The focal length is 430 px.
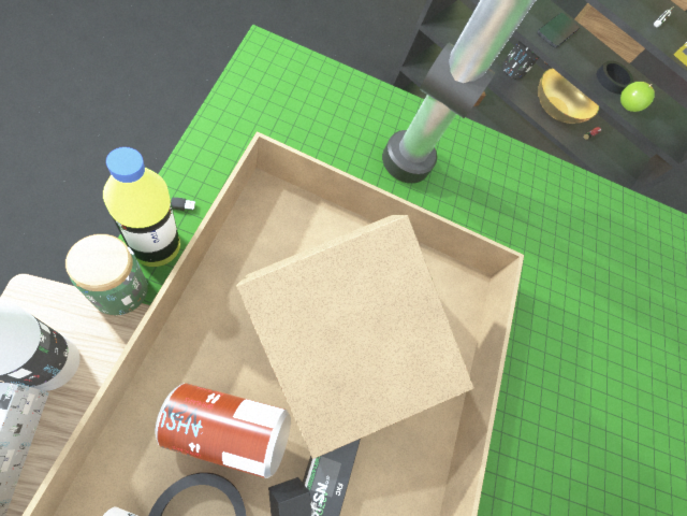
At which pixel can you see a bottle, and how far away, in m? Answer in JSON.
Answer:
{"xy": [141, 209], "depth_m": 0.426}

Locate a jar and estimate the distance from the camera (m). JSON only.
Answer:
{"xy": [106, 274], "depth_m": 0.432}

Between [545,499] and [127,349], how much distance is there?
533 millimetres

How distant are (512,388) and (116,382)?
0.494 metres

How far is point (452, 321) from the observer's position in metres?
0.613

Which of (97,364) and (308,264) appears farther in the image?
(97,364)

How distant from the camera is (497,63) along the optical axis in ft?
4.518

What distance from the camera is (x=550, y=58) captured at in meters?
1.172

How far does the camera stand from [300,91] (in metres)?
0.714

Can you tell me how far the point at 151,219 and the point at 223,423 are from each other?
216 millimetres

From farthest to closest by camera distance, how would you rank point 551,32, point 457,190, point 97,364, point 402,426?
point 551,32, point 457,190, point 402,426, point 97,364

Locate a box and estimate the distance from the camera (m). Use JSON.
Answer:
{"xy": [355, 333], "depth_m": 0.427}

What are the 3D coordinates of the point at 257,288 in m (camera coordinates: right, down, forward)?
(-0.083, 0.029, 0.414)

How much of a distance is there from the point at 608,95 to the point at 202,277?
3.885 ft

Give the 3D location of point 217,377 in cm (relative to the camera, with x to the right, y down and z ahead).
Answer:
(-14.9, 14.1, 51.0)

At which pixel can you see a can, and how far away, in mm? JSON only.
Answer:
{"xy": [223, 429], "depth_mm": 415}

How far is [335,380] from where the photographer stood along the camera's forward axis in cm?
42.9

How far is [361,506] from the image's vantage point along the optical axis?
49.3 centimetres

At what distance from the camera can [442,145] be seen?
0.743 meters

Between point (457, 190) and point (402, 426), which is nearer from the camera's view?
point (402, 426)

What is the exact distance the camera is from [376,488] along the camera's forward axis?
1.655 ft
